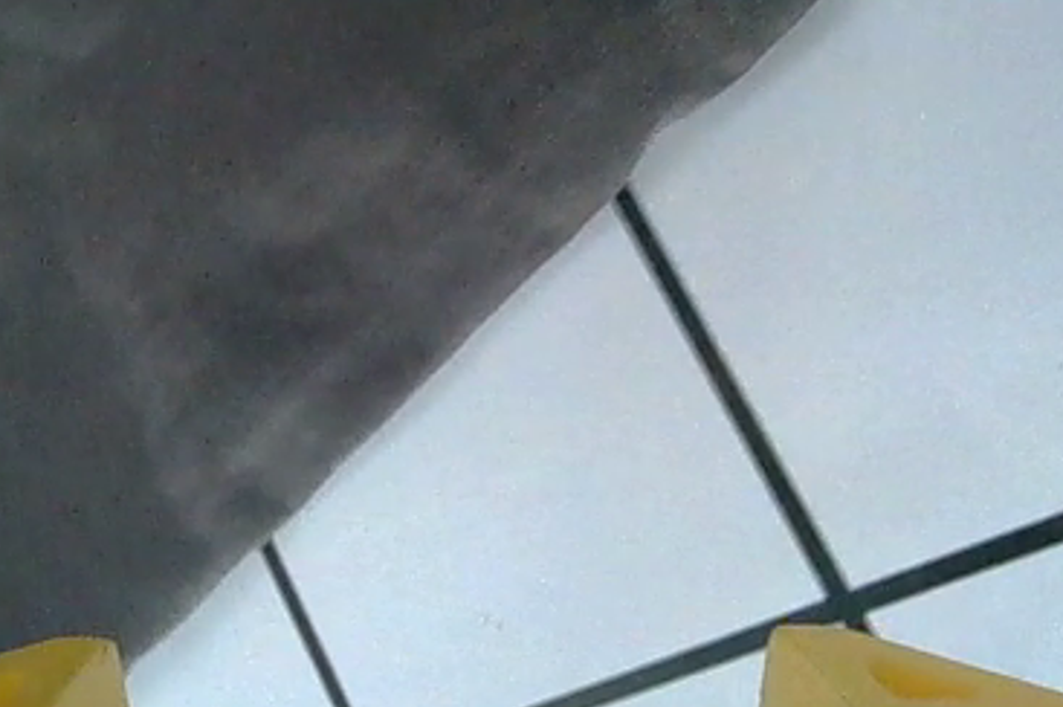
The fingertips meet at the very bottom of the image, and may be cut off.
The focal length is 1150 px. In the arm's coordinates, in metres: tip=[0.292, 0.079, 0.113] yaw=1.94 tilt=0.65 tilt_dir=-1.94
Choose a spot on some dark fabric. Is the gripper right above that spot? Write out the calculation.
Dark fabric: at (79, 4)
Spot straight below the gripper: (758, 455)
Offset right in the picture ≈ -0.139 m
Offset up in the picture ≈ 0.086 m
Picture right, in the arm's axes = (cos(yaw), sin(yaw)) = (cos(1.94), sin(1.94)) = (-0.361, 0.933)
Picture up, in the arm's axes = (-sin(yaw), cos(yaw)) = (-0.933, -0.361)
Move = offset right · picture right + offset up · picture up = -0.139 · (-0.361, 0.933) + 0.086 · (-0.933, -0.361) = (-0.030, -0.161) m
New position = tip + move = (0.292, 0.079) + (-0.030, -0.161) = (0.262, -0.082) m
Distance to move = √((-0.030)² + (-0.161)²) = 0.164 m
Lined up (within 0.02 m)? 0.164 ≥ 0.02, so no
